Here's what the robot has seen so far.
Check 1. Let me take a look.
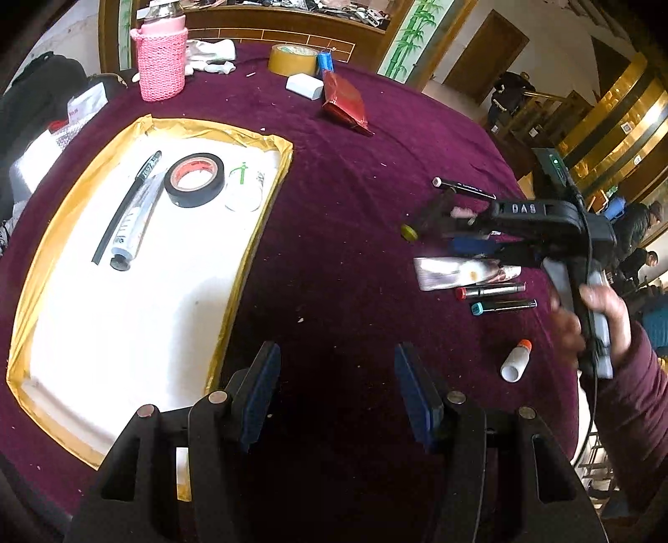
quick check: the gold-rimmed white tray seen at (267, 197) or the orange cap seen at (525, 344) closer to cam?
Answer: gold-rimmed white tray
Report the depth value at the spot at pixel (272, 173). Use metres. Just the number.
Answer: 0.210
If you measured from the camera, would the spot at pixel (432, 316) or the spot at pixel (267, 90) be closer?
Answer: spot at pixel (432, 316)
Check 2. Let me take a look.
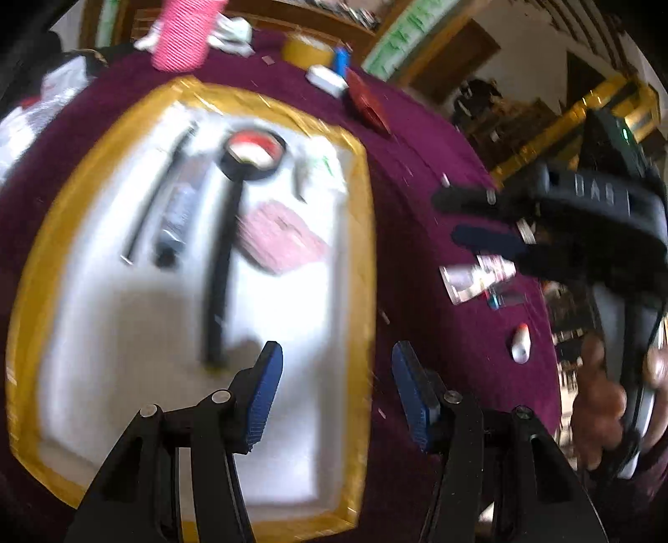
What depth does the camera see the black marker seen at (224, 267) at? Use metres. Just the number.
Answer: 0.146
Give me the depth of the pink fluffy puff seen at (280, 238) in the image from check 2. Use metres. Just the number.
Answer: 0.162
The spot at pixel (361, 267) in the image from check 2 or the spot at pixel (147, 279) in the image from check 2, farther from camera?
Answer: spot at pixel (361, 267) in the image from check 2
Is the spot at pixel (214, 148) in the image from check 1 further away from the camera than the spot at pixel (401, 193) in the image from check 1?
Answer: No
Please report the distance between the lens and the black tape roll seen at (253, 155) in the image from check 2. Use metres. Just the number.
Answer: 0.189
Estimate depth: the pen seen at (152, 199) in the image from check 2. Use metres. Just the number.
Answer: 0.139
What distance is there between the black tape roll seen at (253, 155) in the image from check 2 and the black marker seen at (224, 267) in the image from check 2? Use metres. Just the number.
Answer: 0.107
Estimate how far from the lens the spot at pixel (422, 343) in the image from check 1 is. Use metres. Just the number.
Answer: 0.221
